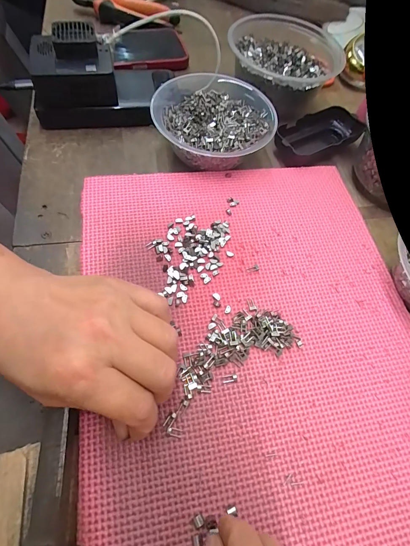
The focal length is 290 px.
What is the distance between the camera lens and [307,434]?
0.666 feet

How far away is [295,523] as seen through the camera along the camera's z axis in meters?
0.18

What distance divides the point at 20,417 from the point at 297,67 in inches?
18.87

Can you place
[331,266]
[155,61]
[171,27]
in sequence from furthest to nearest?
[171,27]
[155,61]
[331,266]

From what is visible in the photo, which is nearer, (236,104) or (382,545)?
(382,545)

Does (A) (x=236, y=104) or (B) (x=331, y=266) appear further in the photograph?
(A) (x=236, y=104)

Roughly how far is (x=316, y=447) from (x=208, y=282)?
0.14 metres

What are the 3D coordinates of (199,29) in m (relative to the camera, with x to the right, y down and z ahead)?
(-0.008, -0.381, 0.459)

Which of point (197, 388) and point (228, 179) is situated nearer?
point (197, 388)

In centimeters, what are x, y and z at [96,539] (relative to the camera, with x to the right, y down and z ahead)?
(-6.2, 15.2, 16.7)

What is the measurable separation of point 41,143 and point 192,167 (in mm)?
164

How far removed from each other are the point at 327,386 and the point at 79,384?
6.85 inches

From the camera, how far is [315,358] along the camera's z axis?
227 mm

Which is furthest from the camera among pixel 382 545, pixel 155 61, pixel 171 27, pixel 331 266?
pixel 171 27

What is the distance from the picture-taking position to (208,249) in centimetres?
25.5

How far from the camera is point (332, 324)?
0.24 m

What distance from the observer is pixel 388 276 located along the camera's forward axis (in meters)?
0.27

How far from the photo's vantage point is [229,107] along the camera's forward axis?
32.2 centimetres

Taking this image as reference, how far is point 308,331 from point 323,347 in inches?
0.65

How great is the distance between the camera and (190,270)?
246mm

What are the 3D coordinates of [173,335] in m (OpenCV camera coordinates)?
(-0.019, 0.038, 0.177)

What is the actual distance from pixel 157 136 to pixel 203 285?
0.20 metres

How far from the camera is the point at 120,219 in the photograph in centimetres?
26.4
